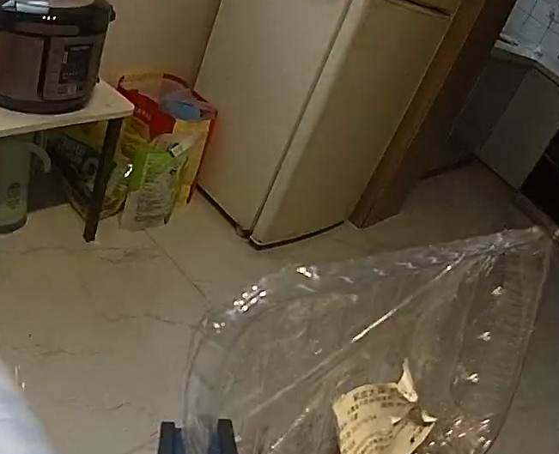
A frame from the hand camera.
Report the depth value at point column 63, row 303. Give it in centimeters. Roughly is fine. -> 120 cm
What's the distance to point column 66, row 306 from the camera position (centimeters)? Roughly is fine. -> 120 cm
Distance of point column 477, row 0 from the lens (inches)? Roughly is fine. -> 58 in
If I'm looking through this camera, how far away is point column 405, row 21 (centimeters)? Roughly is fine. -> 133 cm
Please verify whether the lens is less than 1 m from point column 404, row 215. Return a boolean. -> false
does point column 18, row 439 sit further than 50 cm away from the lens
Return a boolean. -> false
